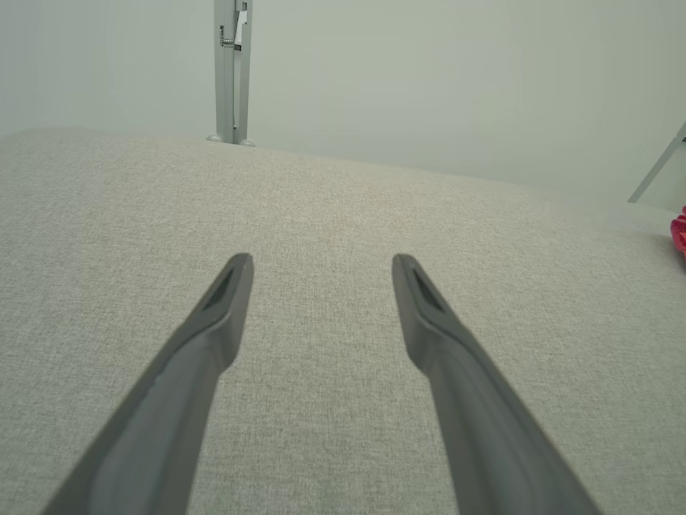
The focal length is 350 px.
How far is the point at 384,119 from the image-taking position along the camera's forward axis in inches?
28.06

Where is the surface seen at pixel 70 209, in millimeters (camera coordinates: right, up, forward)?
(-225, 39, 263)

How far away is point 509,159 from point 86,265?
80.4 cm

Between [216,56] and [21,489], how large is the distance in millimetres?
662

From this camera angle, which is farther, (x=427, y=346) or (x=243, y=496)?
(x=243, y=496)

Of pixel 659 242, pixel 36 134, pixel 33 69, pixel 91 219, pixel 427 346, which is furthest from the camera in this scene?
pixel 33 69

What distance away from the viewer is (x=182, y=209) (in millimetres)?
288

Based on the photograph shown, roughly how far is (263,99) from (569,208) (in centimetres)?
55.2

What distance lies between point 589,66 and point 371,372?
0.762 m

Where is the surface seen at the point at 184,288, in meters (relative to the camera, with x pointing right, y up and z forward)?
(-0.106, -0.021, 0.225)

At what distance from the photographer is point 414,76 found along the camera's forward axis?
0.660 m

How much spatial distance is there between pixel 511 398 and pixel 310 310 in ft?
0.578

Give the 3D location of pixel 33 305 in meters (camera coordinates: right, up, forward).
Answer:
(-0.192, -0.030, 0.196)

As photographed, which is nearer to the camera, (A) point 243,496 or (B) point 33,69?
(A) point 243,496

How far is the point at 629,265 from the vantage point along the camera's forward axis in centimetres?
36.2

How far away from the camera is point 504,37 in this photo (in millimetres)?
626

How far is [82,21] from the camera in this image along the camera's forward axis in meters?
0.525

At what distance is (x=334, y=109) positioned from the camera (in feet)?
2.274

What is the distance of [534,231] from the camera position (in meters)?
0.376

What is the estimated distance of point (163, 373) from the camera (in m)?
0.064

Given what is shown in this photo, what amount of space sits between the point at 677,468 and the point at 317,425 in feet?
0.723

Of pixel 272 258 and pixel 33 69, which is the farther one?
pixel 33 69

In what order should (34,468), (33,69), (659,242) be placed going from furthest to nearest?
1. (33,69)
2. (659,242)
3. (34,468)
